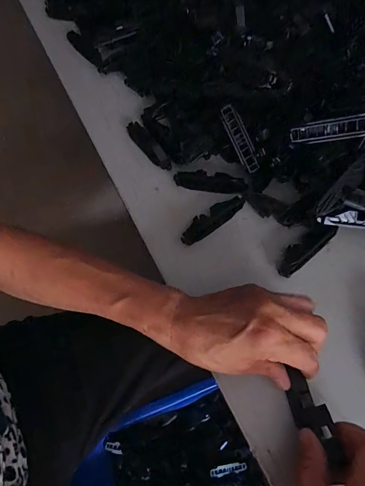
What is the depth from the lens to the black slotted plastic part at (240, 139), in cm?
35.3
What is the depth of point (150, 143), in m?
0.387
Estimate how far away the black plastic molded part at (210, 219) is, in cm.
34.8
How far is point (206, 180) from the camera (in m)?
0.368
